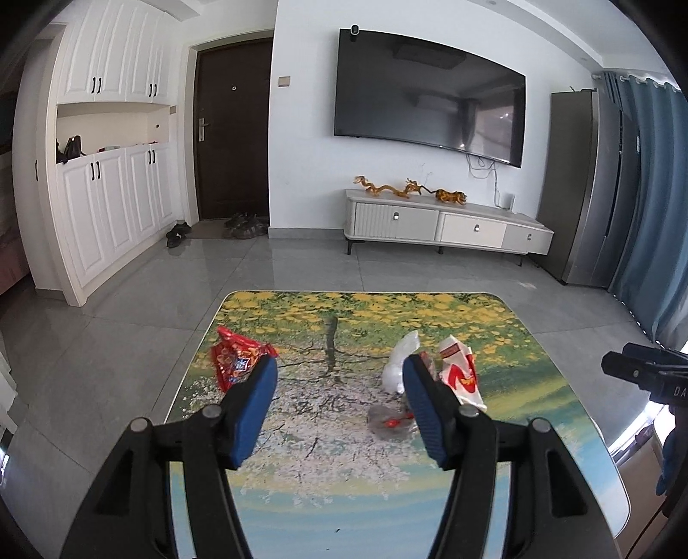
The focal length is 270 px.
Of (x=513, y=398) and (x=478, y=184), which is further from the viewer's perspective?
(x=478, y=184)

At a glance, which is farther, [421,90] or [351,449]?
[421,90]

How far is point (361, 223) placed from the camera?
5.627 feet

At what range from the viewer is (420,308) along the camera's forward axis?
1.608 ft

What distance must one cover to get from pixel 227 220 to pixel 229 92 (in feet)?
4.442

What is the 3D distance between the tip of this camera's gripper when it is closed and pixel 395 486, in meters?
0.187

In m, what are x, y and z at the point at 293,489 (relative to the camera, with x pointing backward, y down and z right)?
(-0.200, 0.195, -0.046)

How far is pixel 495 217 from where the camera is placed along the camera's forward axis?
1.695 m

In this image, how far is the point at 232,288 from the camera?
1.416 m

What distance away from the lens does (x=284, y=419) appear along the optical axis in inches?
10.82

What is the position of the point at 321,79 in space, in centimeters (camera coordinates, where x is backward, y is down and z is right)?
(-144.9, -150.3, -13.5)

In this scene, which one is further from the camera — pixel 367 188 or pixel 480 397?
pixel 367 188

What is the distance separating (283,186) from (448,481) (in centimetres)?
201.5

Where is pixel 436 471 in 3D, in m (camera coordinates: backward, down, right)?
(-0.219, 0.193, 0.101)

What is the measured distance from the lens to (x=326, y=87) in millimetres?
1480

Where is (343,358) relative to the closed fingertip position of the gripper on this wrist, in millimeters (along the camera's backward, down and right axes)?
(-239, 63, 4)

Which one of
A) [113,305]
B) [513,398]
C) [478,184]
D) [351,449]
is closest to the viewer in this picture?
[351,449]

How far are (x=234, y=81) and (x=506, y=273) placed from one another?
9.887 ft

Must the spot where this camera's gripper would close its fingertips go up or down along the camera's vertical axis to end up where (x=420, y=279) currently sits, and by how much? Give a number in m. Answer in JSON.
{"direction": "up", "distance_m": 0.097}

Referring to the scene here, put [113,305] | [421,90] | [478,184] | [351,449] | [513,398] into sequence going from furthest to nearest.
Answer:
[478,184], [421,90], [113,305], [513,398], [351,449]

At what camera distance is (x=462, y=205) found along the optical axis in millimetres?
1763

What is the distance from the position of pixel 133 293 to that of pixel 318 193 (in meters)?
1.505

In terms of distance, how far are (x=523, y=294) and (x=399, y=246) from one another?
101.7cm

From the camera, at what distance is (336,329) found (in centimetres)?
42.6

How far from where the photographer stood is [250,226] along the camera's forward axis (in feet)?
6.737

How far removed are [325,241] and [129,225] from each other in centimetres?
165.3

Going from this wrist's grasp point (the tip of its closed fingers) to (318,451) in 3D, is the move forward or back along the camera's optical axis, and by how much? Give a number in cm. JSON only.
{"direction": "forward", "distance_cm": 11.2}
